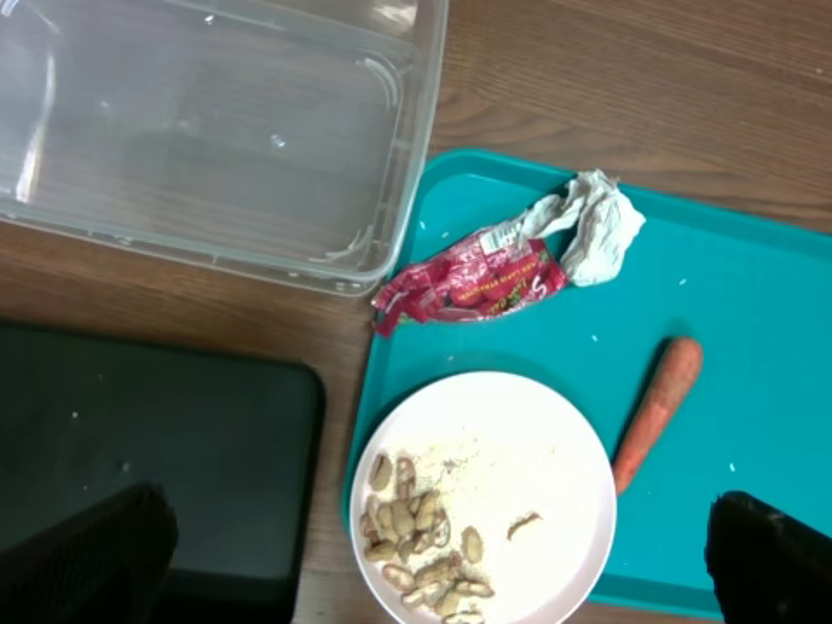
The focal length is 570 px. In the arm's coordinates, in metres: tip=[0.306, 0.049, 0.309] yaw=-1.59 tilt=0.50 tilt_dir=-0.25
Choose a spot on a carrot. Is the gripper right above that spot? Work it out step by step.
Carrot: at (680, 363)
Going straight down, the gripper lands at: (384, 374)
Gap right in the picture ~ 0.210 m
Gap up in the picture ~ 0.010 m
Picture right, in the arm's axes = (cos(yaw), sin(yaw)) = (cos(-1.59), sin(-1.59)) = (-0.019, -1.000)
Picture up, in the arm's axes = (-sin(yaw), cos(yaw)) = (1.000, -0.019)
Move = gap right * picture right + gap up * picture up = 0.210 * (-0.019, -1.000) + 0.010 * (1.000, -0.019) = (0.006, -0.210) m
Target = tip + move = (0.306, 0.049) + (0.006, -0.210) = (0.312, -0.161) m
Distance to move = sqrt(0.006**2 + (-0.210)**2) = 0.210 m
Lined up (within 0.02 m)? 0.210 >= 0.02, so no
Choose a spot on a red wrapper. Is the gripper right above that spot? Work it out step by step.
Red wrapper: at (496, 271)
Going straight down, the gripper lands at: (384, 374)
Gap right in the picture ~ 0.076 m
Gap up in the picture ~ 0.073 m
Picture right, in the arm's axes = (cos(yaw), sin(yaw)) = (cos(-1.59), sin(-1.59)) = (-0.019, -1.000)
Picture up, in the arm's axes = (-sin(yaw), cos(yaw)) = (1.000, -0.019)
Move = gap right * picture right + gap up * picture up = 0.076 * (-0.019, -1.000) + 0.073 * (1.000, -0.019) = (0.072, -0.077) m
Target = tip + move = (0.306, 0.049) + (0.072, -0.077) = (0.378, -0.028) m
Distance to move = sqrt(0.072**2 + (-0.077)**2) = 0.105 m
Lined up (within 0.02 m)? 0.105 >= 0.02, so no
